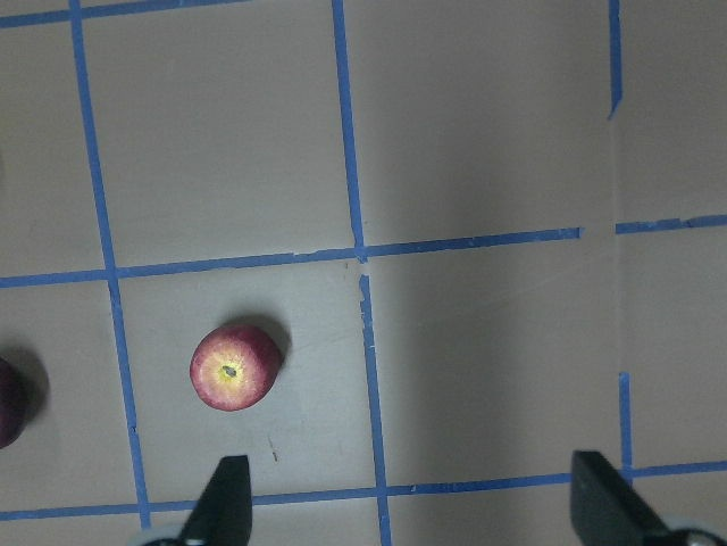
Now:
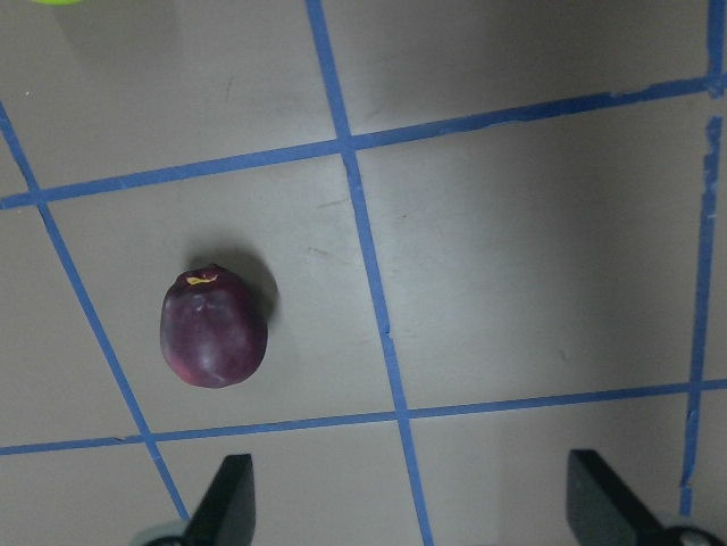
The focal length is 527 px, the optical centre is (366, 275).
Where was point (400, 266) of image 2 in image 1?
[147, 371]
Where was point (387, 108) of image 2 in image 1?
[142, 251]
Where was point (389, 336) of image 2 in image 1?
[135, 430]
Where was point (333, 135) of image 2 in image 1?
[102, 266]
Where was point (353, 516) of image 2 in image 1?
out of view
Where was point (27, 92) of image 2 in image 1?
out of view
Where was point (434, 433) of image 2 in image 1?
[172, 531]
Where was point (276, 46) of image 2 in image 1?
[68, 203]
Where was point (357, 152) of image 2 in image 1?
[119, 280]
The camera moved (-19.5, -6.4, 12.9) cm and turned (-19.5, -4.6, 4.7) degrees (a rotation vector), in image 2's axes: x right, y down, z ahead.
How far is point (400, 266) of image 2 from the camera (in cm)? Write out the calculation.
Match in image 1: (147, 371)
Lens distortion: small
With the camera's turn undone = (147, 371) rotated by (19.5, 4.6, -4.7) degrees = (198, 205)
Disparity in x = 198 − 400 = -202 px
Pixels from centre = 198 − 366 = -168 px
Depth = (focal length × move right − pixels from centre × move ahead) / disparity = (527 × (-19.5) − (-168) × 12.9) / (-202) = (-10276.5 − (-2167.2)) / (-202) = -8109.3 / (-202) = 40.1 cm
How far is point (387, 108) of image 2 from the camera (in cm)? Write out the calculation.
Match in image 1: (142, 251)
Lens distortion: small
With the camera's turn undone = (142, 251) rotated by (19.5, 4.6, -4.7) degrees = (168, 83)
Disparity in x = 168 − 387 = -219 px
Pixels from centre = 168 − 366 = -198 px
Depth = (focal length × move right − pixels from centre × move ahead) / disparity = (527 × (-19.5) − (-198) × 12.9) / (-219) = (-10276.5 − (-2554.2)) / (-219) = -7722.3 / (-219) = 35.3 cm
